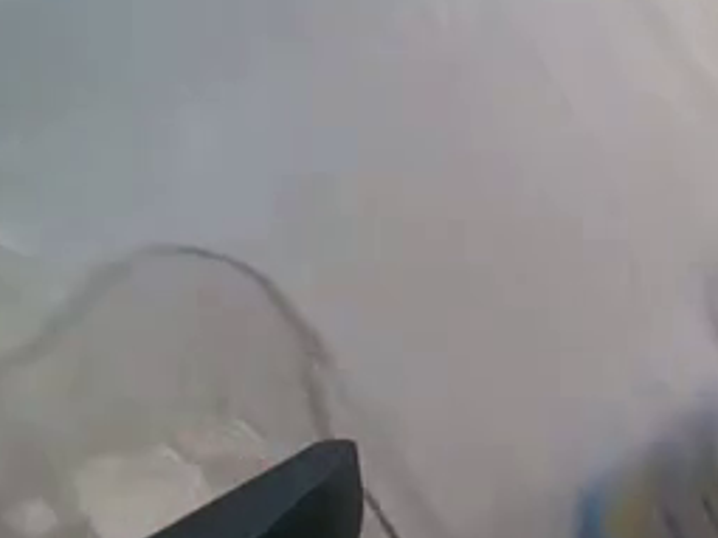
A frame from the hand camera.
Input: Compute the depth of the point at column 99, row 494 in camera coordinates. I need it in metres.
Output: 0.331m
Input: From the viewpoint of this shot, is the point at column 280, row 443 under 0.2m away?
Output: no
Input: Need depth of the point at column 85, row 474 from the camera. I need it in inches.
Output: 13.2in
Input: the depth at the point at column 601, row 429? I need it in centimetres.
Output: 35.1cm
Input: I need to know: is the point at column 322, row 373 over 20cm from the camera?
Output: yes
